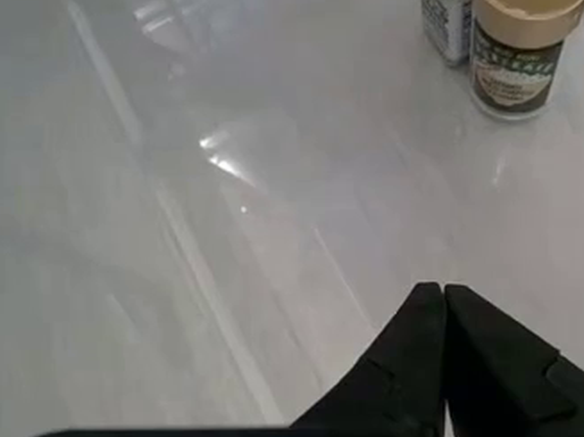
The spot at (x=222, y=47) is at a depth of 43.4cm.
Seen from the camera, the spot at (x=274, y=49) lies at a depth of 42.3cm.
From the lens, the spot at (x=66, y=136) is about 43.9cm away.
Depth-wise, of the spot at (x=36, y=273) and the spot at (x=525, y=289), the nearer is the spot at (x=525, y=289).
